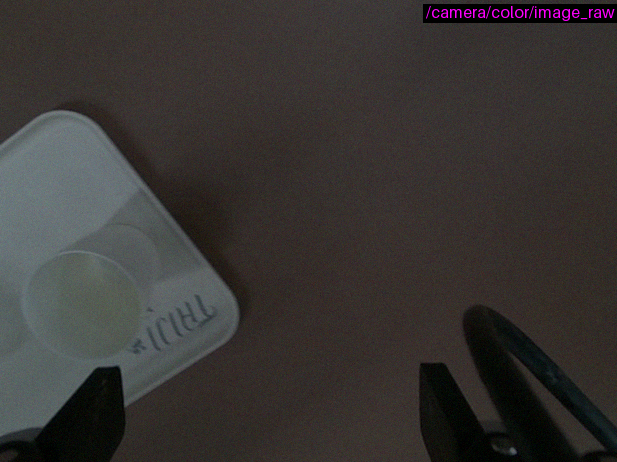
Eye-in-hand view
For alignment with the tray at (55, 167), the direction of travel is left.
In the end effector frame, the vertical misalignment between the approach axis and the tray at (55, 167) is 5 cm up.
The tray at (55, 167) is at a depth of 37 cm.
